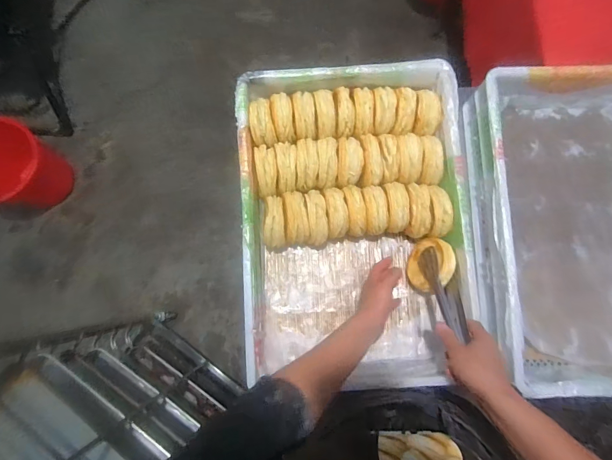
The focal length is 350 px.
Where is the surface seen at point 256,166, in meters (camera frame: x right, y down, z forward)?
(-0.095, -0.121, 0.678)

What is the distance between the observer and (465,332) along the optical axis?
1.989 ft

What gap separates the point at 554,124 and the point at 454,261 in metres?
0.430

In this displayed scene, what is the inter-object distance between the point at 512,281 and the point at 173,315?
1.329 meters

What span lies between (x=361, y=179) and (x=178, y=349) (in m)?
1.124

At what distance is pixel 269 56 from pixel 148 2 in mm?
633

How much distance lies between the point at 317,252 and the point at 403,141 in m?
0.283

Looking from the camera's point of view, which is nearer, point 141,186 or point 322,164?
point 322,164

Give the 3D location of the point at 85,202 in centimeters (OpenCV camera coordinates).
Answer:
(-105.2, -12.9, 168.9)

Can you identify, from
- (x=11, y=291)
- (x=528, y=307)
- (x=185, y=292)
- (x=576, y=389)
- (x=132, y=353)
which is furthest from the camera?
(x=11, y=291)

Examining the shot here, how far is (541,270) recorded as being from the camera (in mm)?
753

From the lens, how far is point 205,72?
1780 mm

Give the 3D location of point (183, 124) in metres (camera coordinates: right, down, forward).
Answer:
(-0.623, -0.536, 1.797)

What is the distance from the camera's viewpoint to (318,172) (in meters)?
0.690

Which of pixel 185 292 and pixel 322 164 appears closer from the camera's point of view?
pixel 322 164

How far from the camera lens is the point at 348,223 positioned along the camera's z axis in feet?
2.200

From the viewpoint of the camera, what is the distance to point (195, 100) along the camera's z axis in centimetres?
178.5

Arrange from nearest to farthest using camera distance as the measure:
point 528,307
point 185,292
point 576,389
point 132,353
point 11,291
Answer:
point 576,389 → point 528,307 → point 132,353 → point 185,292 → point 11,291

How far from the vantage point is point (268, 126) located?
0.696m

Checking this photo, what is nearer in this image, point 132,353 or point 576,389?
point 576,389

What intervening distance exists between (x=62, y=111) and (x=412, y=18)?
174.0 centimetres

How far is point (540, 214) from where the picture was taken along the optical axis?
77.1 centimetres

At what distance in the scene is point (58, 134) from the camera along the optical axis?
66.24 inches
